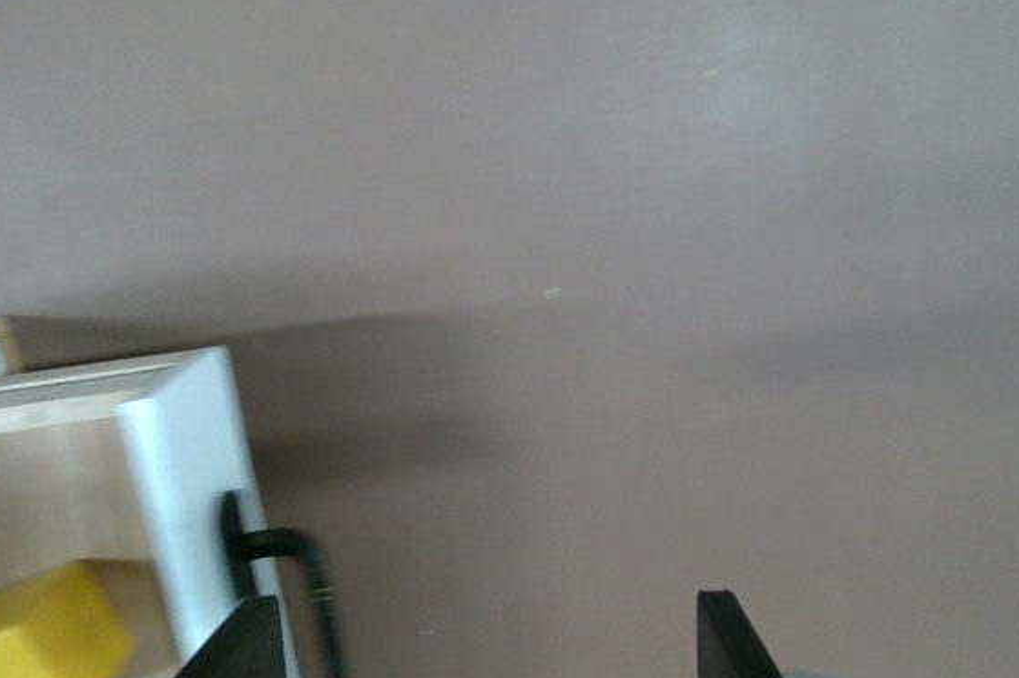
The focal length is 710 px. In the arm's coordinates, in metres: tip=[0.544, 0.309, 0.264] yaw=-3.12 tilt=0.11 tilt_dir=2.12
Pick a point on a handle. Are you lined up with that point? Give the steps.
Handle: pixel (329, 638)
Going straight down, the gripper lands at: (489, 352)
Offset right in the image ≈ -0.071 m
Offset up in the image ≈ -0.091 m
Image right, in the arm's axes = (cos(yaw), sin(yaw)) = (cos(-3.12), sin(-3.12)) = (-1.000, -0.022)
Image up, in the arm's axes = (-sin(yaw), cos(yaw)) = (0.022, -1.000)
Move = offset right × image right + offset up × image up = -0.071 × (-1.000, -0.022) + (-0.091) × (0.022, -1.000) = (0.069, 0.093) m
Target = tip + move = (0.544, 0.309) + (0.069, 0.093) = (0.613, 0.402) m
Length of the move = √(0.069² + 0.093²) = 0.116 m
Lined up (within 0.02 m)? 0.116 ≥ 0.02, so no
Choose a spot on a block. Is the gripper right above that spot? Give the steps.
Block: pixel (31, 653)
Going straight down, the gripper lands at: (489, 352)
Offset right in the image ≈ -0.179 m
Offset up in the image ≈ -0.078 m
Image right, in the arm's axes = (cos(yaw), sin(yaw)) = (cos(-3.12), sin(-3.12)) = (-1.000, -0.022)
Image up, in the arm's axes = (-sin(yaw), cos(yaw)) = (0.022, -1.000)
Move = offset right × image right + offset up × image up = -0.179 × (-1.000, -0.022) + (-0.078) × (0.022, -1.000) = (0.177, 0.082) m
Target = tip + move = (0.544, 0.309) + (0.177, 0.082) = (0.721, 0.391) m
Length of the move = √(0.177² + 0.082²) = 0.195 m
Lined up (within 0.02 m)? 0.195 ≥ 0.02, so no
